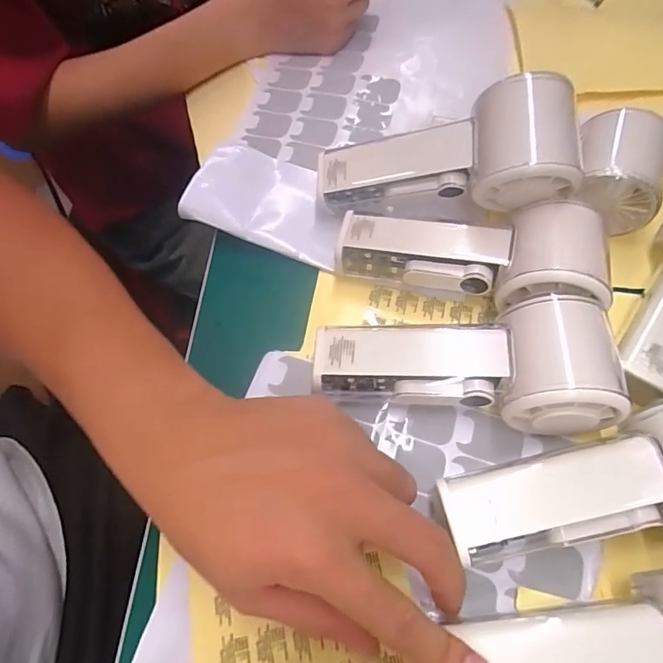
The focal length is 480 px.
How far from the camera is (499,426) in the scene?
26.4cm

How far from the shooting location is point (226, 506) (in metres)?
0.181

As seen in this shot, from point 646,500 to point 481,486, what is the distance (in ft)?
0.229

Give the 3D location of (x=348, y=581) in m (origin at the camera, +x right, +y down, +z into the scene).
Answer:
(0.006, 0.091, 0.175)

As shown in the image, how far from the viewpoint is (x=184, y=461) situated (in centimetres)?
18.7

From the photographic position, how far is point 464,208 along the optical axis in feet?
0.985

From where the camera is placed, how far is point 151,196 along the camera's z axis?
540 millimetres

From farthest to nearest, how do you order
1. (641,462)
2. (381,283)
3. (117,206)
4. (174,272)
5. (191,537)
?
(174,272)
(117,206)
(381,283)
(641,462)
(191,537)

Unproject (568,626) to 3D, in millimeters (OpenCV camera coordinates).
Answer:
(98, 121, 198)

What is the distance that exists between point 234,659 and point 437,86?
15.86 inches

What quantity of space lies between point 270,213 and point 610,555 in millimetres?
278

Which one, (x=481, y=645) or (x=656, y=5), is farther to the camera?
(x=656, y=5)

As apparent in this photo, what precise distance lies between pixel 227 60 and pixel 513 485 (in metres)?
0.393

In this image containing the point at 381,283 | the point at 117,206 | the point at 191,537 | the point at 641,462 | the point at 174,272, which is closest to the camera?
the point at 191,537

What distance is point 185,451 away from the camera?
0.190 m

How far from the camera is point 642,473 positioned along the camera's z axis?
0.713ft

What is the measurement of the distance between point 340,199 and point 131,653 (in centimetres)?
27.7

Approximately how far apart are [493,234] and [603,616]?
19.8 cm

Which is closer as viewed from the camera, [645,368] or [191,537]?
[191,537]

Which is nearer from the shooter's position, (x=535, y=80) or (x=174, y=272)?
(x=535, y=80)

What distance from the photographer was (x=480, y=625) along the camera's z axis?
20.4 centimetres

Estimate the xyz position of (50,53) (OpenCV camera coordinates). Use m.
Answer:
(-0.221, -0.220, 0.380)

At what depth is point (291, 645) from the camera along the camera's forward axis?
22.3 cm
